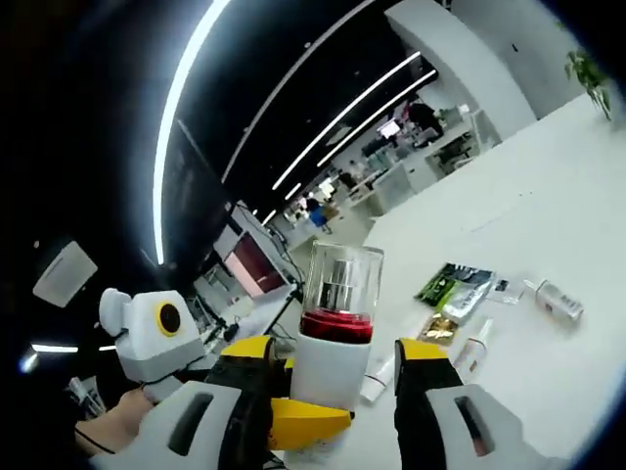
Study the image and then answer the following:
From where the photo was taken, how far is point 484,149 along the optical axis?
123.8cm

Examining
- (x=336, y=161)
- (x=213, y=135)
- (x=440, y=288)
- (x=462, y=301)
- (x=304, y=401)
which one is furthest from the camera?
(x=336, y=161)

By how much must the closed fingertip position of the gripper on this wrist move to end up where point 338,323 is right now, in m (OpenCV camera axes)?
(-0.005, -0.021, -0.043)

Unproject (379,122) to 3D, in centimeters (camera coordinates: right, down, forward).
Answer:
(135.6, -304.5, 443.6)

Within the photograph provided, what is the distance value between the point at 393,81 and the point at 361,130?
165.2cm

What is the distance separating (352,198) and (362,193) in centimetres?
25.7

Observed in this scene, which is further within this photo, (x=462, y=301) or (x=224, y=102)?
(x=224, y=102)

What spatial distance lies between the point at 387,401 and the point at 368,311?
0.267m

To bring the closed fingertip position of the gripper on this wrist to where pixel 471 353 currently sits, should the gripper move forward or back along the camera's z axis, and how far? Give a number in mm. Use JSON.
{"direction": "forward", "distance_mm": 54}

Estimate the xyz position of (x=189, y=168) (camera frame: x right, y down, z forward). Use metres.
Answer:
(-0.412, -0.227, 0.497)

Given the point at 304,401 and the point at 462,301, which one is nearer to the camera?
the point at 304,401

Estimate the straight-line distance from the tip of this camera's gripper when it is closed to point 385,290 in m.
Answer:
0.432

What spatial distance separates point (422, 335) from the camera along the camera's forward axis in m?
0.309

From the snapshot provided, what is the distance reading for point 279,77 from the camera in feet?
6.966

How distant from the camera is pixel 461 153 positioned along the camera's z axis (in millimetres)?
2395

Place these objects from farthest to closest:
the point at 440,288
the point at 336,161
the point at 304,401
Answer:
the point at 336,161 > the point at 440,288 > the point at 304,401

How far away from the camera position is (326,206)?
319.2 centimetres

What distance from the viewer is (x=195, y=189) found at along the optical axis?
0.532 metres

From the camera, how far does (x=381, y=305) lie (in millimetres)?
484

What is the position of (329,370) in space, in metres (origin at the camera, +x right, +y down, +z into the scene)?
(0.002, 0.057, 0.080)

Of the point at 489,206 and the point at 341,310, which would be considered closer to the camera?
the point at 341,310

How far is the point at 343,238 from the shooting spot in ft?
9.703

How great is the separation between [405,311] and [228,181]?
4560mm

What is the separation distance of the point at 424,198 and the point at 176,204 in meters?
1.098

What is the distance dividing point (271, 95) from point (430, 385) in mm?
3244

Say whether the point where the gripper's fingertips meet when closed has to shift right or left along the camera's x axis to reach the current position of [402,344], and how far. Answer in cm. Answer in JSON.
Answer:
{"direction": "right", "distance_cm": 2.9}

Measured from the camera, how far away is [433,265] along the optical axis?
0.450 m
